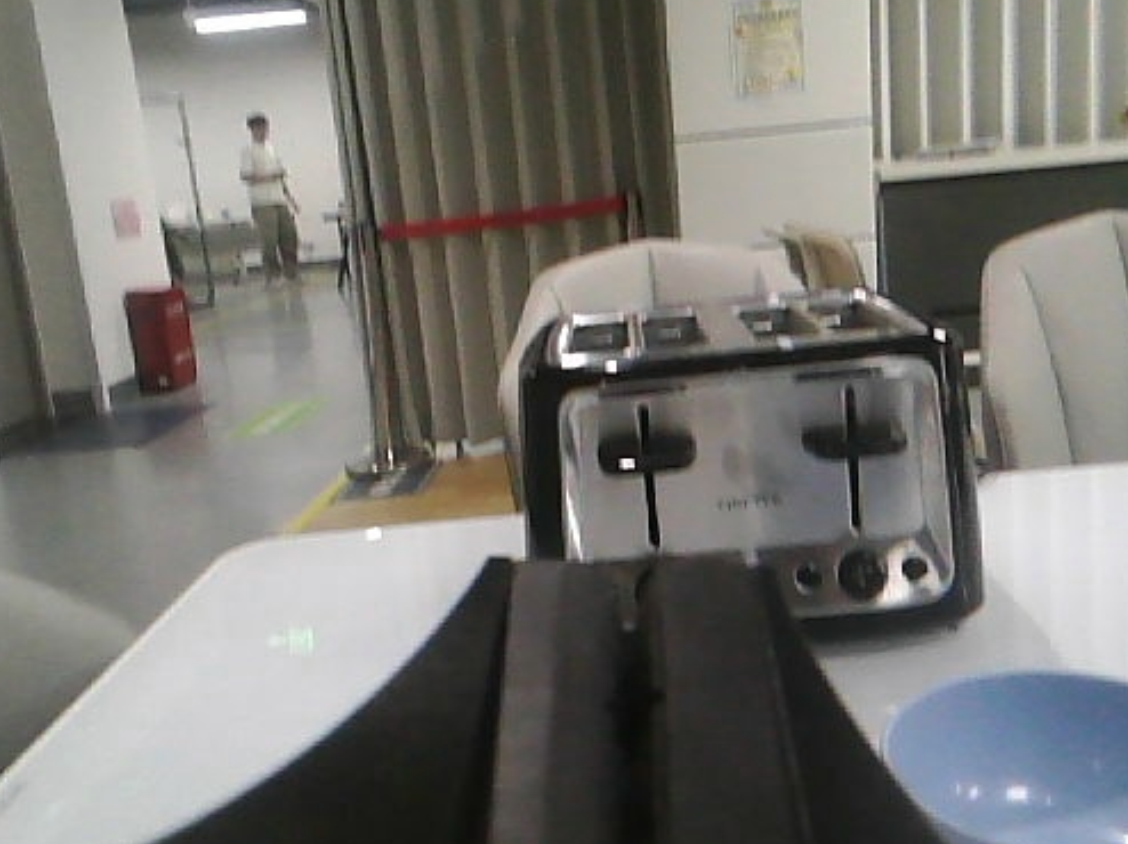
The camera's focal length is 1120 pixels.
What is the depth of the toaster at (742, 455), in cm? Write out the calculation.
Physical size: about 25.6 cm
Edge pixels: (524, 455), (971, 455)
Apparent size = 971 - 524 = 447 px
Distance from the camera = focal length * physical size / apparent size = 1120 * 25.6 / 447 = 64.1 cm
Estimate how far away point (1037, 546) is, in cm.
78.0
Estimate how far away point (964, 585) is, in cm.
64.6
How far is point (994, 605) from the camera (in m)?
0.69
